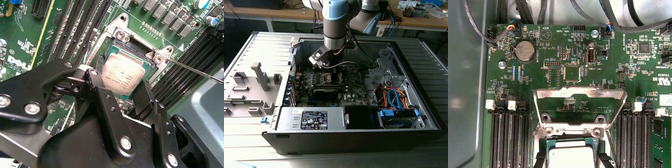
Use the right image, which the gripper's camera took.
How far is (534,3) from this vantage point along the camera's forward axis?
0.190 meters

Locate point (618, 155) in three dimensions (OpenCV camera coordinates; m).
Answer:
(0.058, 0.070, 0.154)

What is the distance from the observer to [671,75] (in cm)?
16.3

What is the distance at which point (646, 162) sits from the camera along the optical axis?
15.2 cm

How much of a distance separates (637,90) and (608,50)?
5.1 centimetres

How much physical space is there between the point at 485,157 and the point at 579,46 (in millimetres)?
147

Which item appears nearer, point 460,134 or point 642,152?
point 460,134

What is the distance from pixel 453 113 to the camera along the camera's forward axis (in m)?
0.119

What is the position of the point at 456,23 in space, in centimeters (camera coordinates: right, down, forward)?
(-7.9, -4.6, 12.2)

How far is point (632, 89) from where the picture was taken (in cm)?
16.2

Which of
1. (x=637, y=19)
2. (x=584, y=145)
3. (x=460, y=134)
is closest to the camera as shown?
(x=460, y=134)

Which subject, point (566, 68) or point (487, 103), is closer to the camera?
point (487, 103)

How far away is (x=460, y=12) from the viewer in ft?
0.419

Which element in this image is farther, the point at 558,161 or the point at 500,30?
the point at 500,30

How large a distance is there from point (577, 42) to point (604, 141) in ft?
0.342

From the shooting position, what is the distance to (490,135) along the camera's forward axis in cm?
15.7

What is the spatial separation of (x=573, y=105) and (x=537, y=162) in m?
0.063

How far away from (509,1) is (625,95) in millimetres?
166

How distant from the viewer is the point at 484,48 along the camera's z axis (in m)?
0.164

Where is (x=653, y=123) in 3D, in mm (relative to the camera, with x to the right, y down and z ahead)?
(89, 38, 150)

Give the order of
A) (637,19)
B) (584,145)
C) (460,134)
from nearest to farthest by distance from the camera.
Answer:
(460,134), (584,145), (637,19)

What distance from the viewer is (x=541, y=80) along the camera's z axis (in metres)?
0.164

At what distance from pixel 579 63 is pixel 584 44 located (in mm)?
22
